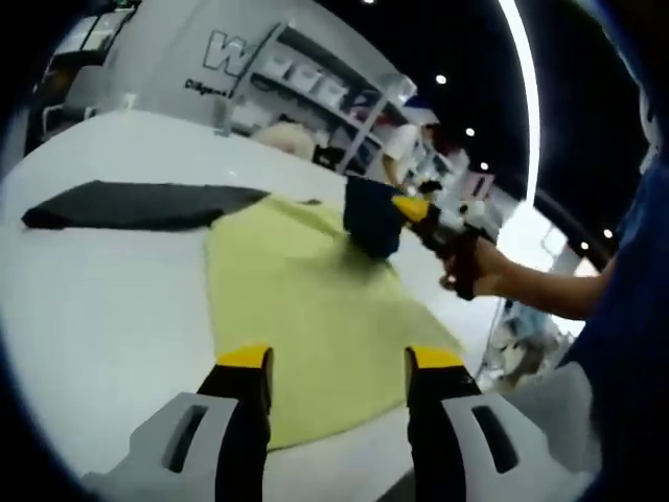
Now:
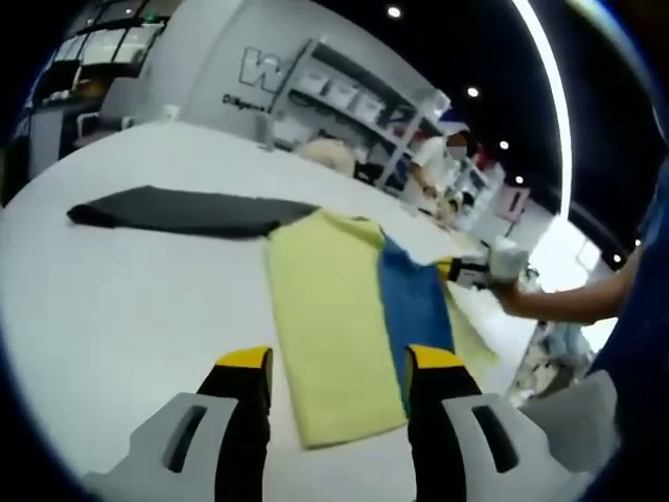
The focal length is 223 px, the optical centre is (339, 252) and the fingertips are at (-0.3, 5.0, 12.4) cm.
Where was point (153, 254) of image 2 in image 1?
[98, 254]
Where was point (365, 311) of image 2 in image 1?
[312, 302]
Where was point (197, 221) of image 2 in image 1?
[140, 214]
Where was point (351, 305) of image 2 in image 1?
[296, 297]
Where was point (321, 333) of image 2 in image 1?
[261, 327]
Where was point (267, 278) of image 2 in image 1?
[205, 271]
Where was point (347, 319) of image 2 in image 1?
[291, 312]
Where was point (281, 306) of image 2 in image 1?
[218, 301]
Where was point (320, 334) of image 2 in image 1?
[260, 328]
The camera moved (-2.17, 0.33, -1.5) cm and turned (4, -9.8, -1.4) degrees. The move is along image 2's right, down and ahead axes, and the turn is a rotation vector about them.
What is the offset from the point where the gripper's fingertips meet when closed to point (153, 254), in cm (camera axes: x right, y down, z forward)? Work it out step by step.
Same point in image 1: (98, 254)
Lens distortion: too large to triangulate
Estimated depth ≈ 16.2 cm
Right of the camera ≈ -18.4 cm
Down from the camera ≈ 0.2 cm
From the fingertips = (right, down, depth) - fingertips = (-18.4, 0.2, 16.2) - (-0.3, 5.0, 12.4) = (-18.1, -4.8, 3.8) cm
Would the fingertips close on that exact spot? no
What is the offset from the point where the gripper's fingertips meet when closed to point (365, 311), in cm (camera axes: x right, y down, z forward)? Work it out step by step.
Same point in image 1: (312, 302)
Lens distortion: too large to triangulate
Estimated depth ≈ 26.4 cm
Right of the camera ≈ 3.2 cm
Down from the camera ≈ 7.2 cm
From the fingertips = (right, down, depth) - fingertips = (3.2, 7.2, 26.4) - (-0.3, 5.0, 12.4) = (3.5, 2.2, 14.0) cm
Would the fingertips close on that exact spot? no
